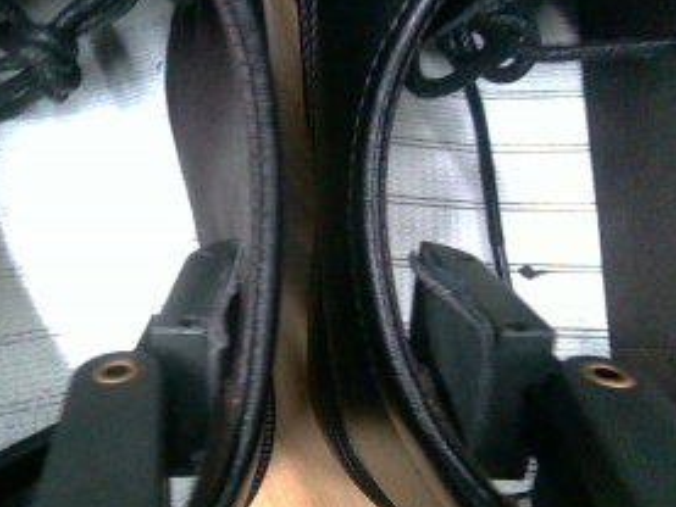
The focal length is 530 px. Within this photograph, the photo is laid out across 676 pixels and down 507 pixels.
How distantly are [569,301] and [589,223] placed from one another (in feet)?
0.084

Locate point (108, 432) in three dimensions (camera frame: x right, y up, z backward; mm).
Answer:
(-25, -20, -55)

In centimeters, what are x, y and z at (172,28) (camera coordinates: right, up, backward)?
(-5.0, 6.8, -15.6)

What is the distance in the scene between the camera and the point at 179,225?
0.154 m

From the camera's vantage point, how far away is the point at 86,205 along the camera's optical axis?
15.0 centimetres

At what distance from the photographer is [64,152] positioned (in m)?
0.150

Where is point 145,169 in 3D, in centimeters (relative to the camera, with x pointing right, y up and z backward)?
(-5.8, 2.5, -15.4)

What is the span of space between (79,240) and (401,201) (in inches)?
3.85

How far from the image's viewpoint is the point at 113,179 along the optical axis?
152 millimetres

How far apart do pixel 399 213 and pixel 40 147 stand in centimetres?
11.0

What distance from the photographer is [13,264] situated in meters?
0.145

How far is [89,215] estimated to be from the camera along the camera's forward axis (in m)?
0.150

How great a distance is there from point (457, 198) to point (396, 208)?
0.020 meters

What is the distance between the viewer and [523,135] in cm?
17.6

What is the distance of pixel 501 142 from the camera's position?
0.572 feet

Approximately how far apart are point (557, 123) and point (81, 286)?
0.156m

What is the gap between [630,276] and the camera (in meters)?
0.171

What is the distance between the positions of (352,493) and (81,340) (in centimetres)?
9.1
